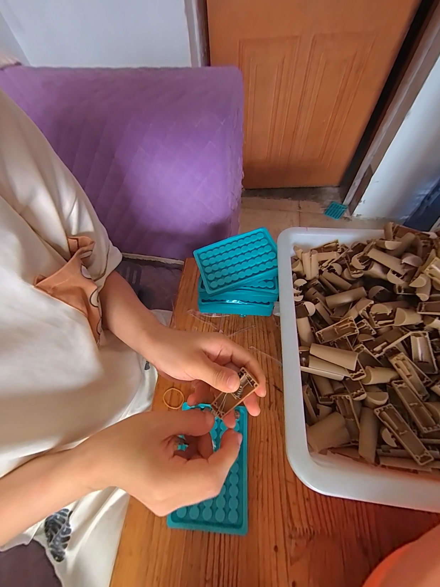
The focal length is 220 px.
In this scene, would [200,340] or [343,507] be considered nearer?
[200,340]

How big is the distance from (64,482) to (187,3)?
1259 mm

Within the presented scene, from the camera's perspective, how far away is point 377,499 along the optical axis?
0.591 feet

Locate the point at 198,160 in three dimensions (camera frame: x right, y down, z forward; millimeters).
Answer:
(-39, -235, 390)

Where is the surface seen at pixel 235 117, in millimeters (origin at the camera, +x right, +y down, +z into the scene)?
(26, -299, 373)

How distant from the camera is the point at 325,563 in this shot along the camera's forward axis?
24.3cm

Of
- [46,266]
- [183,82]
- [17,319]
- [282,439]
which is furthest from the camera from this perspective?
[183,82]

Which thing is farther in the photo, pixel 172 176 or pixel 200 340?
pixel 172 176

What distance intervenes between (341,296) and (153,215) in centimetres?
41.1

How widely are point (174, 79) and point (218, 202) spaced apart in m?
0.221

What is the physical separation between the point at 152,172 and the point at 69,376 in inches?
14.50

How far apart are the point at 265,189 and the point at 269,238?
1.315m

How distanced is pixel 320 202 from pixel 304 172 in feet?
0.722

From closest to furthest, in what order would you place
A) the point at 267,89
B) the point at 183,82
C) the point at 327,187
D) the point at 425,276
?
the point at 425,276 → the point at 183,82 → the point at 267,89 → the point at 327,187

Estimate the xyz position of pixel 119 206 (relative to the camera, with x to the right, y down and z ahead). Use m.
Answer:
(-0.223, -0.194, 0.487)

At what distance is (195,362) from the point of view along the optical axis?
0.674ft

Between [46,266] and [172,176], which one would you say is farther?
[172,176]

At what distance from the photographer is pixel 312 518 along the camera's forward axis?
26.3 centimetres

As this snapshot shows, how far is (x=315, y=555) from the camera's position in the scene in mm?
247

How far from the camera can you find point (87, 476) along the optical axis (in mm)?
183

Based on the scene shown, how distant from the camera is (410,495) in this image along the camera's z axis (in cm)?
18.1

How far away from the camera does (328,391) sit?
26.2 cm

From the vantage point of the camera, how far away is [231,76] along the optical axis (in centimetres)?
39.9
